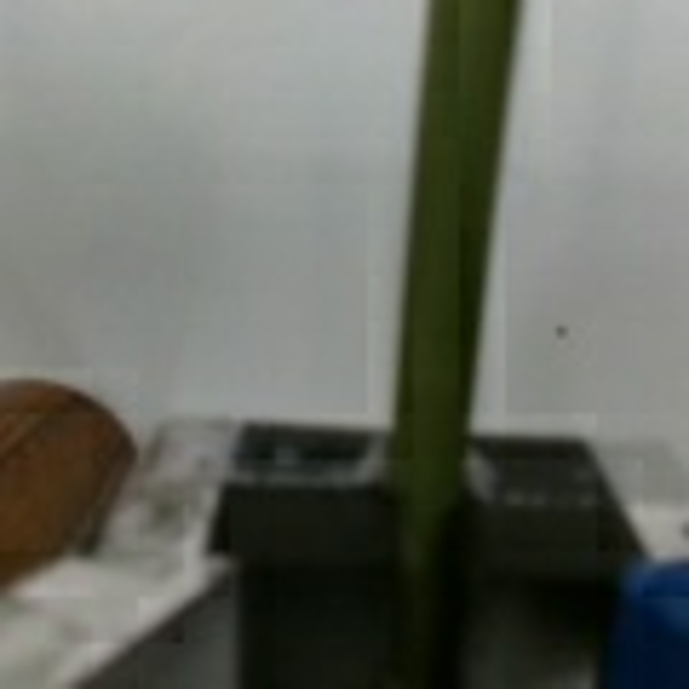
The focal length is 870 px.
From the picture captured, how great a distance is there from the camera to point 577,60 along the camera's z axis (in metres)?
0.32

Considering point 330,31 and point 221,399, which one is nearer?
point 330,31

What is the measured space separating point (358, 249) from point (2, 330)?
0.14m

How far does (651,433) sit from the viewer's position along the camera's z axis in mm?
359

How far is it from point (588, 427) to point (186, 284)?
0.565 feet

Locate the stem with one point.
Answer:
[450, 289]

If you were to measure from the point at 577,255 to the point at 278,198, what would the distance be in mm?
117

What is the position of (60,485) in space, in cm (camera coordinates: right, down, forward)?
(-10.5, 3.8, 29.5)

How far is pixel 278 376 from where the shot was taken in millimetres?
353

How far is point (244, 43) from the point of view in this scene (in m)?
0.31

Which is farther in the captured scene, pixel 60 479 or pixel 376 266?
pixel 376 266

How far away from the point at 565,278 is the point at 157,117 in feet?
0.54

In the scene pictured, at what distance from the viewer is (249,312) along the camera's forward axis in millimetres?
344

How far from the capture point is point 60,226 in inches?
13.14

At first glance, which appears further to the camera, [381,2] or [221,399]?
[221,399]

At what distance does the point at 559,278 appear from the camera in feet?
1.11

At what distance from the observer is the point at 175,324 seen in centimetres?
34.6

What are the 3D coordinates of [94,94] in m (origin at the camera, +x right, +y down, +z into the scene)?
(-0.101, -0.101, 0.320)
